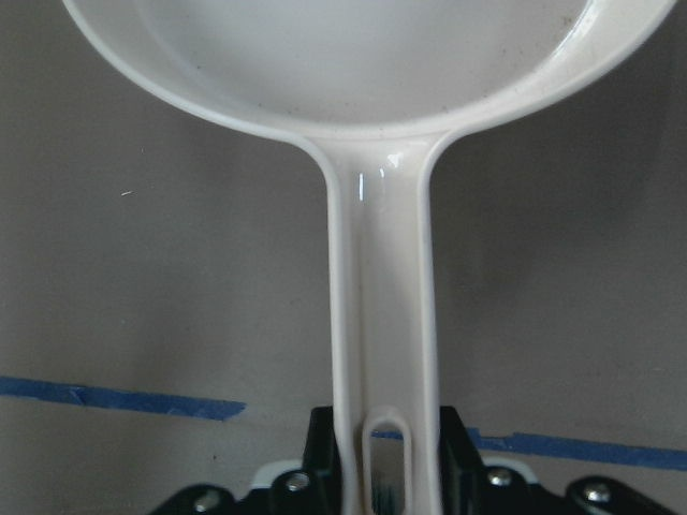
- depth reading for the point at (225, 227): 23 cm.
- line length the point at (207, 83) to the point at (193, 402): 15 cm.
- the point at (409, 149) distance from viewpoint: 16 cm.
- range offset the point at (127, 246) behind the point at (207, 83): 3 cm.
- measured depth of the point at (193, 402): 24 cm.
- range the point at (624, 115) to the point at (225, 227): 18 cm.
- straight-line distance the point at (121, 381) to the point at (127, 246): 7 cm.
